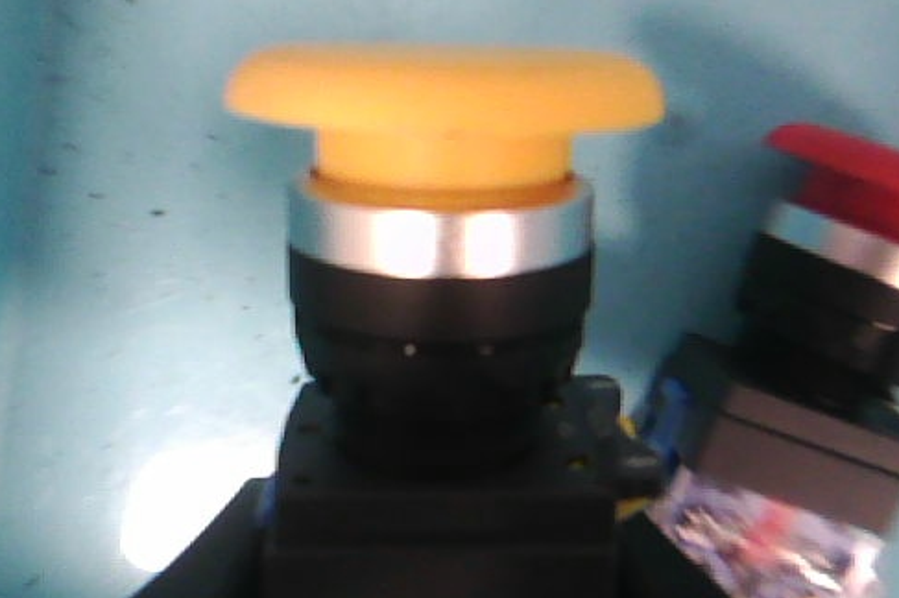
Q1. Answer right or left: where is the yellow button at 408,117 relative to the red cap at 885,191 in the photo?
A1. left

Q2. Does moving the red cap at 885,191 to where the yellow button at 408,117 is mean moving it farther from the camera or closer to the camera?
A2. closer

Q3. Would you say the yellow button at 408,117 is wider than 1 inch?
A3. no

